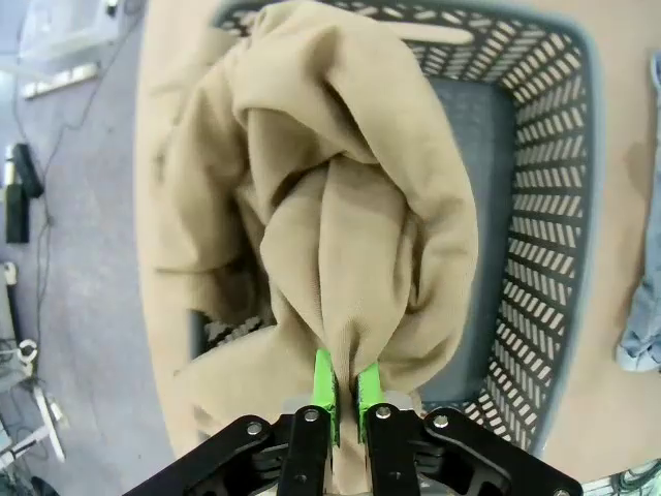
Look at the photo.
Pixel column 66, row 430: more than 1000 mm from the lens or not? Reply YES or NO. YES
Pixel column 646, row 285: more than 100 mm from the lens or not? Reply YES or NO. YES
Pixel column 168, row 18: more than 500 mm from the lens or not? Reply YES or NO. NO
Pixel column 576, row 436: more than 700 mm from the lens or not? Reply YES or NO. NO
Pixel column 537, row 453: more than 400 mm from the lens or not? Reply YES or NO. NO
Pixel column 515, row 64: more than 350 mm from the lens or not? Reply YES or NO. NO
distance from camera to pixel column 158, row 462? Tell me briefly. From the viewpoint of this photo, pixel column 158, row 462 is 1439 mm away.
